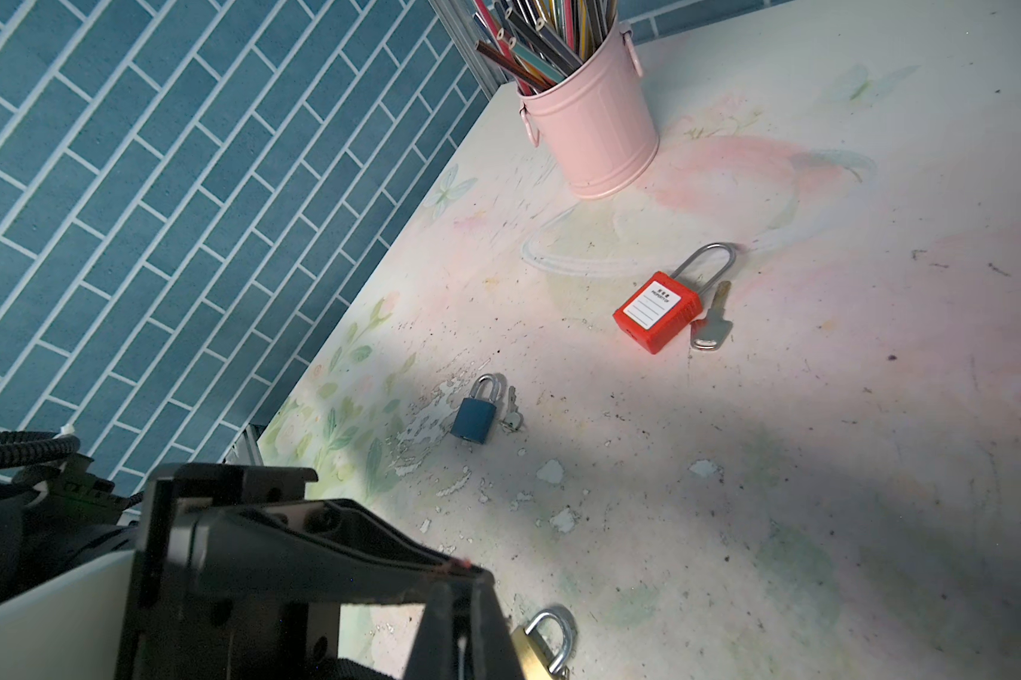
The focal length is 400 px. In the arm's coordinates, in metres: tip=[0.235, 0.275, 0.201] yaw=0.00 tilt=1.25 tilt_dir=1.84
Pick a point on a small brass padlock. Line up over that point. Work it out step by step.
Small brass padlock: pixel (540, 666)
Spot straight below the gripper: (677, 669)
Error right in the picture ≈ -0.074 m
Error up in the picture ≈ 0.005 m
Picture right, in the arm's axes = (cos(yaw), sin(yaw)) = (cos(0.00), sin(0.00)) = (1.000, 0.000)
Picture up, in the arm's axes = (-sin(yaw), cos(yaw)) = (0.000, 1.000)
Move = error right · picture right + error up · picture up = -0.074 · (1.000, 0.000) + 0.005 · (0.000, 1.000) = (-0.074, 0.005) m
Goal = tip + move = (0.235, 0.275) + (-0.074, 0.005) = (0.161, 0.280) m
Distance to move = √((-0.074)² + 0.005²) = 0.074 m
Lined up before the move (within 0.02 m)? 0.074 ≥ 0.02, so no
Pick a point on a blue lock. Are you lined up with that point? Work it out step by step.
Blue lock: pixel (476, 410)
Spot straight below the gripper: (677, 669)
Error right in the picture ≈ -0.105 m
Error up in the picture ≈ 0.187 m
Picture right, in the arm's axes = (cos(yaw), sin(yaw)) = (cos(0.00), sin(0.00)) = (1.000, 0.000)
Picture up, in the arm's axes = (-sin(yaw), cos(yaw)) = (0.000, 1.000)
Move = error right · picture right + error up · picture up = -0.105 · (1.000, 0.000) + 0.187 · (0.000, 1.000) = (-0.105, 0.187) m
Goal = tip + move = (0.235, 0.275) + (-0.105, 0.187) = (0.130, 0.462) m
Distance to move = √((-0.105)² + 0.187²) = 0.214 m
Lined up (within 0.02 m)? 0.214 ≥ 0.02, so no
